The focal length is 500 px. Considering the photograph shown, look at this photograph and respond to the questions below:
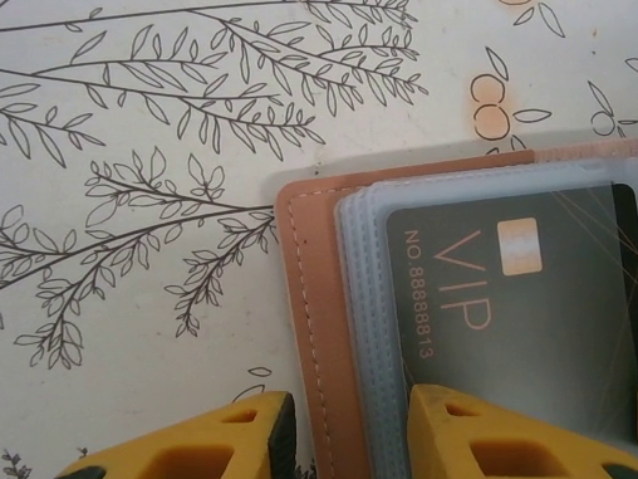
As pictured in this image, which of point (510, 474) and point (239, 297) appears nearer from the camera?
point (510, 474)

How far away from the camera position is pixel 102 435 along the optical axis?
0.096 metres

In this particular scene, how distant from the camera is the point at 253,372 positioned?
0.333 feet

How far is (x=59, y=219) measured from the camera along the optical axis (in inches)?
3.83

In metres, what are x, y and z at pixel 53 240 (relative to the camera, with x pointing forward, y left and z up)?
(0.097, 0.051, 0.000)

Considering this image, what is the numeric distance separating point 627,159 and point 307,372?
0.082 metres

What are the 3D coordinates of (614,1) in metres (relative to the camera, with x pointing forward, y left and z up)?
(0.125, -0.078, 0.063)

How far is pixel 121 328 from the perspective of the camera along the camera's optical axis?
0.098 m

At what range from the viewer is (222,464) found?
7.3 centimetres

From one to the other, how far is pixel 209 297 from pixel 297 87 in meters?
0.049

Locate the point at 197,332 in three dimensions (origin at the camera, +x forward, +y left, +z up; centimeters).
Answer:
(10.0, 2.4, -1.9)

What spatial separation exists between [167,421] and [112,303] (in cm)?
2.5

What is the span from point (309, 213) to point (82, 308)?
0.047 meters

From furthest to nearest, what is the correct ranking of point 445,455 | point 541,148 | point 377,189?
point 541,148
point 377,189
point 445,455

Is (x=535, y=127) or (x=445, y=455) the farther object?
(x=535, y=127)

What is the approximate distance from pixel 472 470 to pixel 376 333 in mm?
35

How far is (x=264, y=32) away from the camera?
0.108 metres

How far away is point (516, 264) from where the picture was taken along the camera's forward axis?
0.313ft

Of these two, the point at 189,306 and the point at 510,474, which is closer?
the point at 510,474

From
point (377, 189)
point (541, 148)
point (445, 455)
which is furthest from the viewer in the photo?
point (541, 148)

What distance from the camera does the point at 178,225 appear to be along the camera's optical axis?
0.332 feet

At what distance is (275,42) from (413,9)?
0.034 m

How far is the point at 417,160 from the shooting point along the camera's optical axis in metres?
0.112
